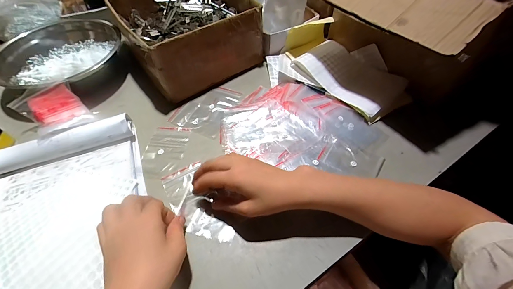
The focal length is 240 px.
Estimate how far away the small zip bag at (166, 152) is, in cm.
43.0
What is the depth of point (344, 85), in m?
0.502
